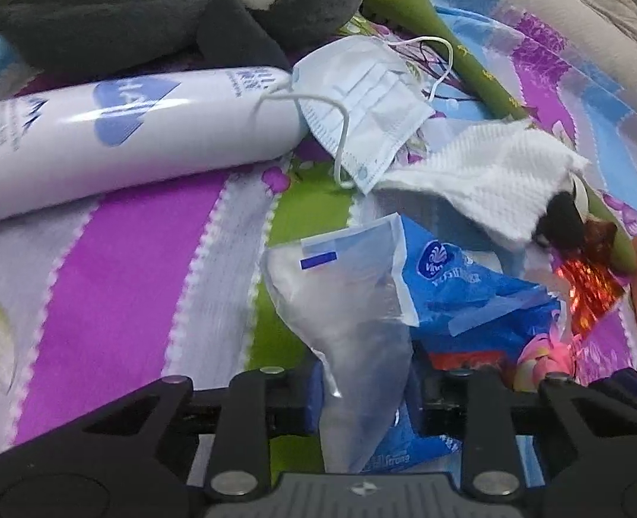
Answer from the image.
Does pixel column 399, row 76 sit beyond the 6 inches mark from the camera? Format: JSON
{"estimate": true}

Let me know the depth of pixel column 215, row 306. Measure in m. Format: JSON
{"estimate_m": 0.207}

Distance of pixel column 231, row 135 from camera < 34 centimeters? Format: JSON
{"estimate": true}

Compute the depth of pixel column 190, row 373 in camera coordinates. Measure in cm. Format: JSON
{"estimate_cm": 18.1}

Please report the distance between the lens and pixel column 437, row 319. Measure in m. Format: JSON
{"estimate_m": 0.128}

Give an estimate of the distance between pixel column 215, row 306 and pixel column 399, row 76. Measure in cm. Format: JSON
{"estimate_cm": 24.7}

